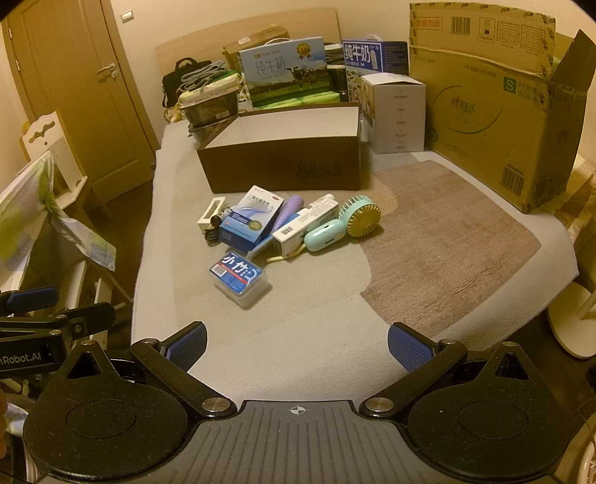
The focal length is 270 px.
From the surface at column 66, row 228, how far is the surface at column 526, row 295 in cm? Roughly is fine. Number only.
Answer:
119
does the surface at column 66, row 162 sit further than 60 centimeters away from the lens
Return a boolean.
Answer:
True
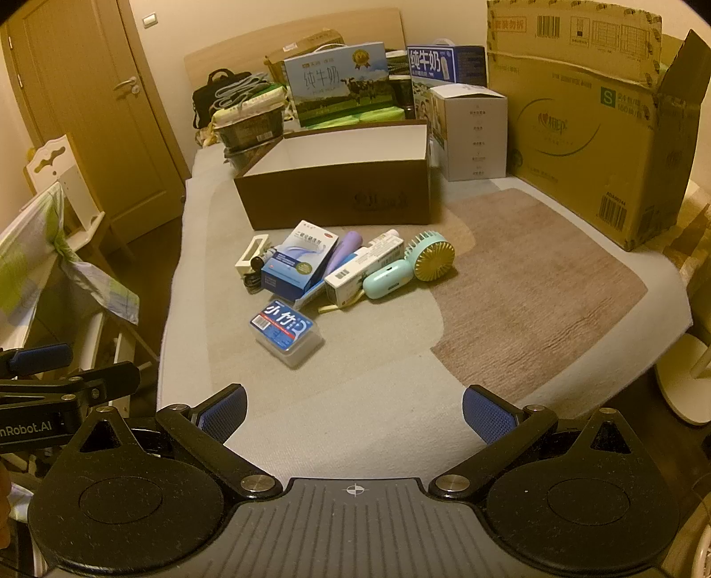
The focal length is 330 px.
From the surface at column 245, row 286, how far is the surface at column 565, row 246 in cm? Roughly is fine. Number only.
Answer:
51
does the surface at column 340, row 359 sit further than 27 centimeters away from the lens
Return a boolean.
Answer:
True
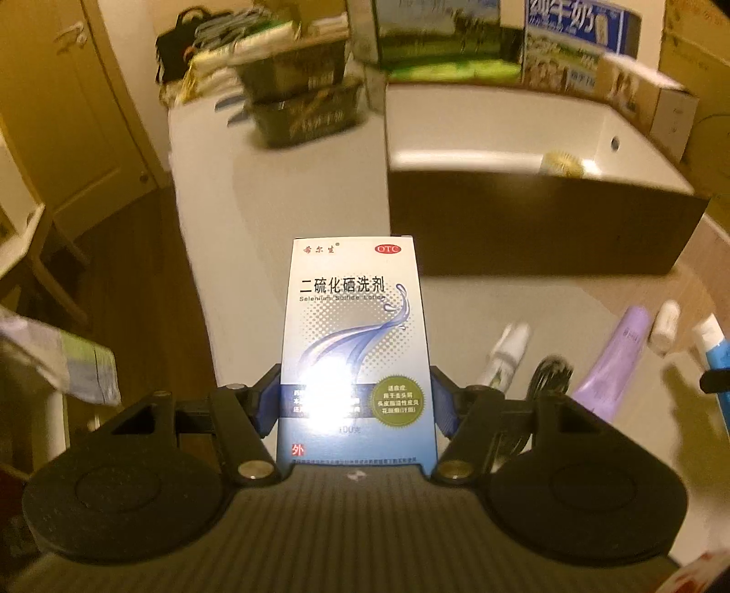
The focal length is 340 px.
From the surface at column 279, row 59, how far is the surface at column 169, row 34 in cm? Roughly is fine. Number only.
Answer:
109
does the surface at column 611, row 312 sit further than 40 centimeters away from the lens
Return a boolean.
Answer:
False
